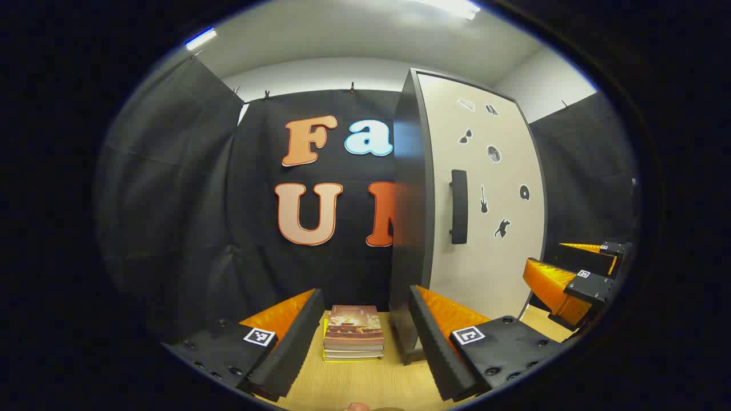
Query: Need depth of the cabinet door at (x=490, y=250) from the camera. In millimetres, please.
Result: 317 millimetres
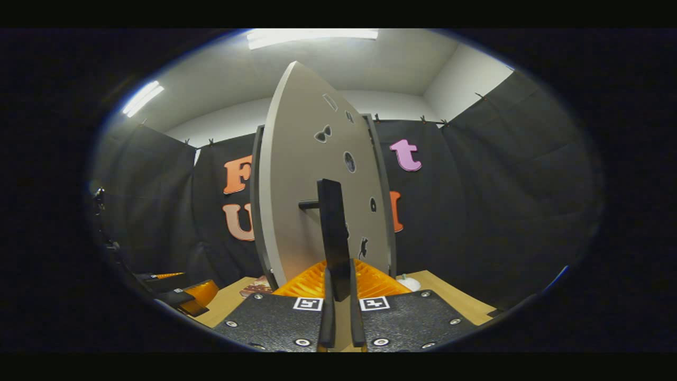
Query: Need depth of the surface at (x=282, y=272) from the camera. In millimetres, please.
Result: 57 millimetres
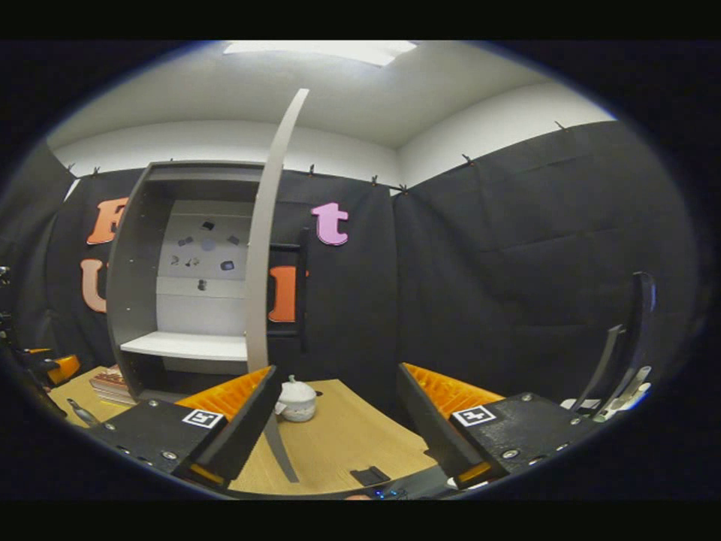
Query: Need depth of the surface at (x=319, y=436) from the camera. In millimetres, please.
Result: 496 millimetres
